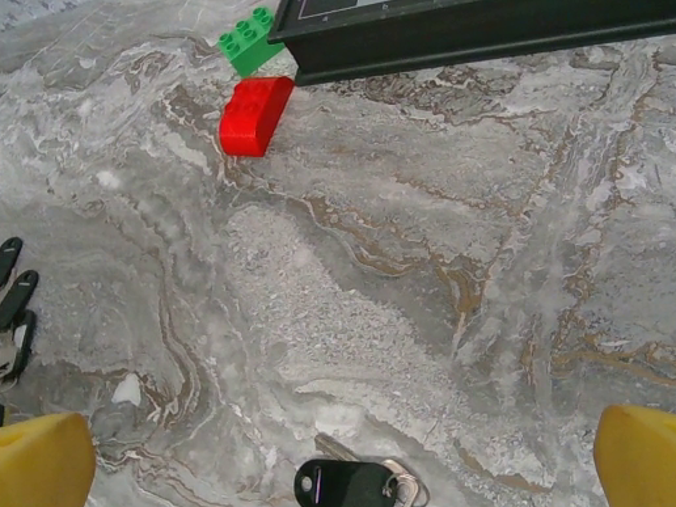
From this vantage point, how far off is the loose black-tagged key at pixel (339, 489)? A rough figure will do. Answer in a sentence.

The depth of the loose black-tagged key at pixel (339, 489) is 22cm.

Depth of the spot at (201, 282) from the viewer? A rough figure will do. Answer in a sentence.

The camera is separated from the spot at (201, 282) by 31cm.

Tell me whether the spot at (582, 495) is closer to the camera than the spot at (215, 406). (yes/no)

yes

Distance from the loose black-tagged key at pixel (339, 489) to the spot at (250, 450)? A rough figure will do. Reply in plain English.

Straight-line distance, the spot at (250, 450) to the loose black-tagged key at pixel (339, 489): 5cm.

Measure the straight-line distance from the spot at (363, 360) to the spot at (582, 495). A rough figure will do. Answer in a sentence.

The vector from the spot at (363, 360) to the spot at (582, 495) has a length of 11cm.

Say the depth of the spot at (516, 194). A rough figure will do. Answer in a sentence.

The spot at (516, 194) sits 26cm from the camera.

